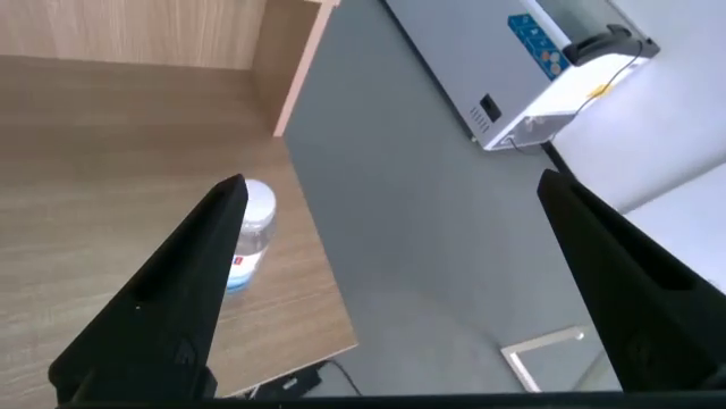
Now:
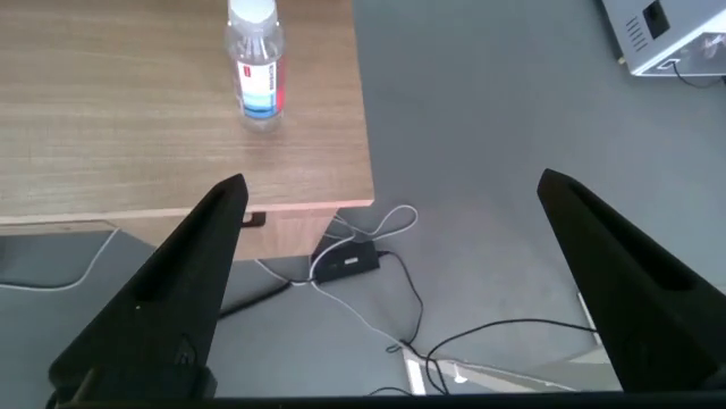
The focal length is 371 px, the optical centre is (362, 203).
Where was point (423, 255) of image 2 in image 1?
[360, 353]
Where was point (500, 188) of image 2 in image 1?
[412, 266]
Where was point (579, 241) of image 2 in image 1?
on the gripper
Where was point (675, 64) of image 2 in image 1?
[511, 139]
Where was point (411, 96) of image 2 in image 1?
[313, 195]
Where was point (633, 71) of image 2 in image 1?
[485, 146]
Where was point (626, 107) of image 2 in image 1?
[488, 176]
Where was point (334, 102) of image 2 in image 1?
[294, 249]
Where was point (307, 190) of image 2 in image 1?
[290, 354]
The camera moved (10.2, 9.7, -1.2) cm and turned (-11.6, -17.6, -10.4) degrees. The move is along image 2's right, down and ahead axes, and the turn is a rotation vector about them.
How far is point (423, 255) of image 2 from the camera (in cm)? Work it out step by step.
In image 1: (360, 353)
Lens distortion: small
Corrected for the turn = (360, 353) rotated by (11.6, 17.6, 10.4) degrees = (453, 282)
Parallax in x = 453 - 423 = 30 px
Pixels from centre = 453 - 362 = 91 px
Depth = (focal length * move right - pixels from centre * move ahead) / parallax = (371 * 10.2 - 91 * (-1.2)) / 30 = (3784.2 - (-109.2)) / 30 = 3893.4 / 30 = 129.8 cm
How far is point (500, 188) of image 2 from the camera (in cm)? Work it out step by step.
In image 1: (412, 266)
Lens distortion: small
Corrected for the turn = (412, 266) rotated by (11.6, 17.6, 10.4) degrees = (528, 212)
Parallax in x = 528 - 500 = 28 px
Pixels from centre = 528 - 362 = 166 px
Depth = (focal length * move right - pixels from centre * move ahead) / parallax = (371 * 10.2 - 166 * (-1.2)) / 28 = (3784.2 - (-199.2)) / 28 = 3983.4 / 28 = 142.3 cm
